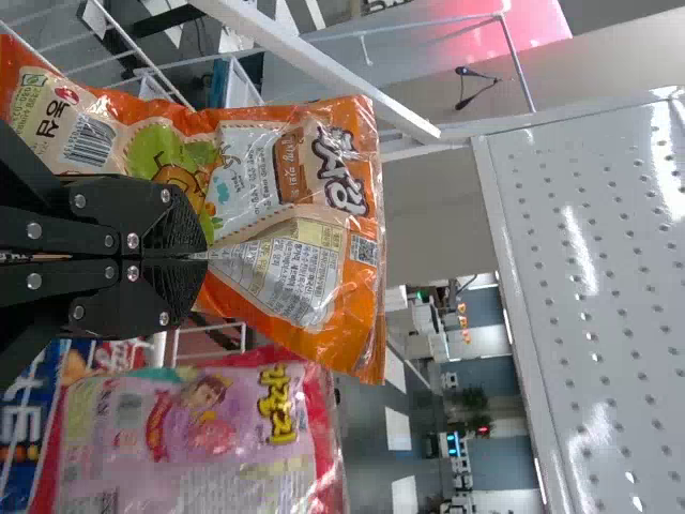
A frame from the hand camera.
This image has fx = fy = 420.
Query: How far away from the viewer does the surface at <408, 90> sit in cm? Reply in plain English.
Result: The depth is 184.4cm.
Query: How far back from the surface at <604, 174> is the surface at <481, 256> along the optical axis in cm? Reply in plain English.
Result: About 163.0cm.
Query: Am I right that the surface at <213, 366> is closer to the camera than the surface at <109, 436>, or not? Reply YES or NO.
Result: NO
